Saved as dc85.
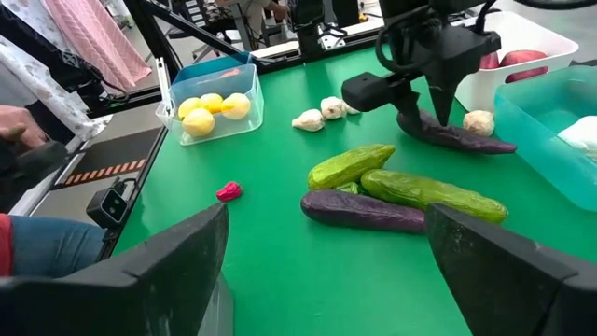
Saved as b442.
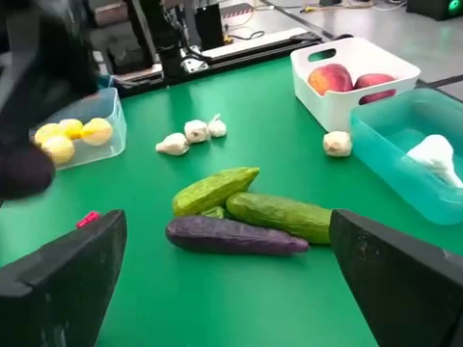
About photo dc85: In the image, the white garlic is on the right.
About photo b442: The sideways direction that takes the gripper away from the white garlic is left.
